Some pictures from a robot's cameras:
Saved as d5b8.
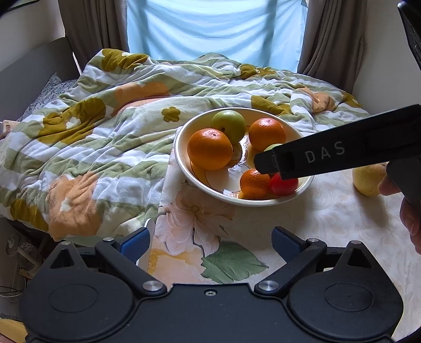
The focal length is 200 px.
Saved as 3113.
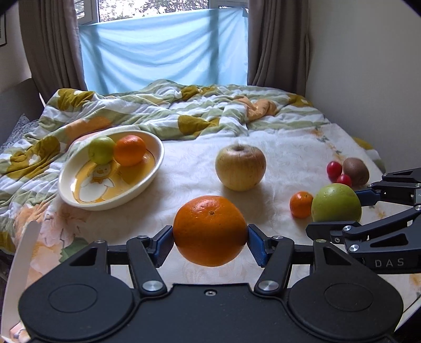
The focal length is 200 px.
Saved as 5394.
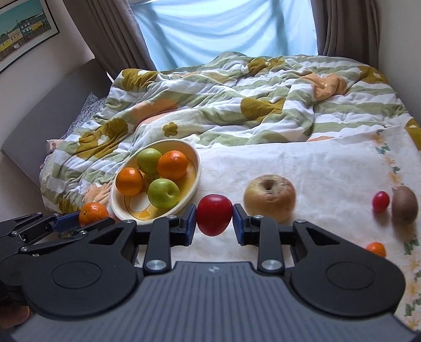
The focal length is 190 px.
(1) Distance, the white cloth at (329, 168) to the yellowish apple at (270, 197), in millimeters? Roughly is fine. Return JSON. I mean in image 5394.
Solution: {"result_mm": 143}
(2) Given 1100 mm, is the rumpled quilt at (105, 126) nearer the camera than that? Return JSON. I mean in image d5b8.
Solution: {"result": true}
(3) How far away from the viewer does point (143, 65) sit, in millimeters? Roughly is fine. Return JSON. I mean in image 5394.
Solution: {"result_mm": 1313}
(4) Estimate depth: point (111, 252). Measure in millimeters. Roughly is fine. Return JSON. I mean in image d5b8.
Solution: {"result_mm": 81}
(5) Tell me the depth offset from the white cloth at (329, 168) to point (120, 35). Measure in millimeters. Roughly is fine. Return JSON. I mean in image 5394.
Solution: {"result_mm": 810}
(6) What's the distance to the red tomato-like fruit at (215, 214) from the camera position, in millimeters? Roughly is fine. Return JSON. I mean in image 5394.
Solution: {"result_mm": 127}
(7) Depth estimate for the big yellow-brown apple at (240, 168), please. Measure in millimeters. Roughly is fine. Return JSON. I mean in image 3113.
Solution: {"result_mm": 244}
